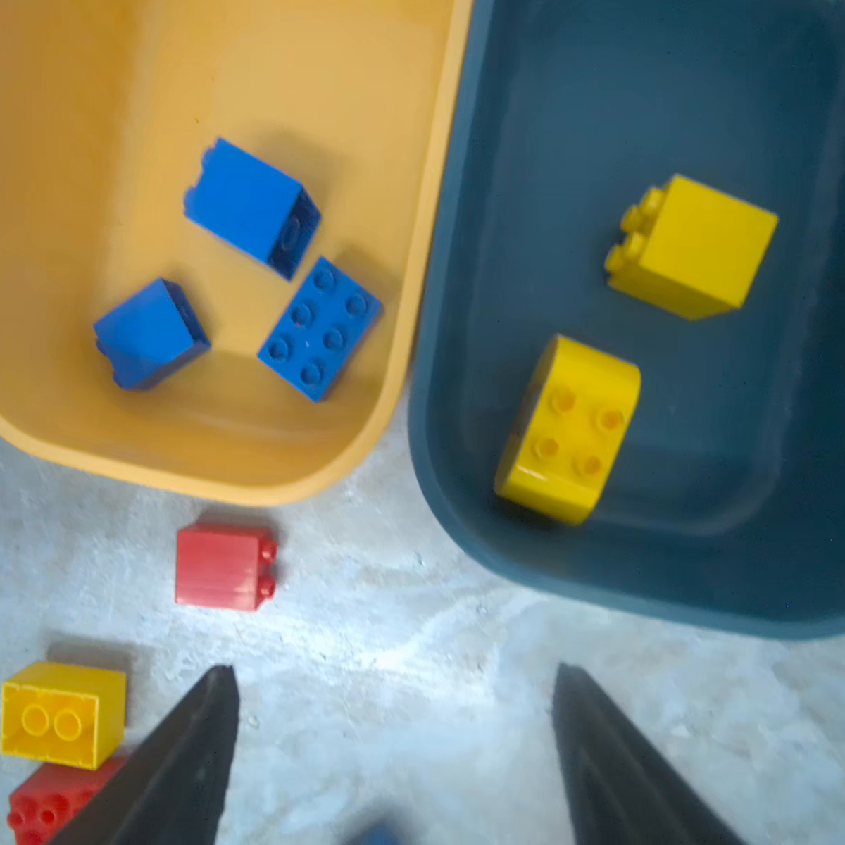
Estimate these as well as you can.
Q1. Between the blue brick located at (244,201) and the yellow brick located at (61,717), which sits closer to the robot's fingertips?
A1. the blue brick

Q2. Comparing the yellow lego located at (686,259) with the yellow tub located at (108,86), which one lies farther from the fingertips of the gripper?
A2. the yellow tub

